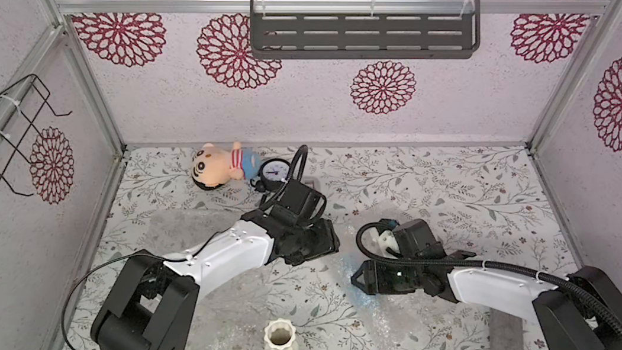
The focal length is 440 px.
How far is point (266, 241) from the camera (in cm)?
64.0
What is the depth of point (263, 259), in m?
0.65
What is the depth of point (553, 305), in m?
0.48
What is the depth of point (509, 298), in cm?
57.4
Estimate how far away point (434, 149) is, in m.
1.24
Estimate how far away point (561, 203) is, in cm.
117.7
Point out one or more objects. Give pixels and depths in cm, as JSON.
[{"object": "plush boy doll", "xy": [211, 167], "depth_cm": 108.9}]
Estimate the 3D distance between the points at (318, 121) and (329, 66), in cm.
18.2
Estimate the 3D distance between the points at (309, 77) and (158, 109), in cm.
41.3
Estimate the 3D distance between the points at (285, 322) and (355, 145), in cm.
64.8
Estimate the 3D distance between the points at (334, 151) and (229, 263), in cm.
70.5
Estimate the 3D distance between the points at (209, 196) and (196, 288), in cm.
65.4
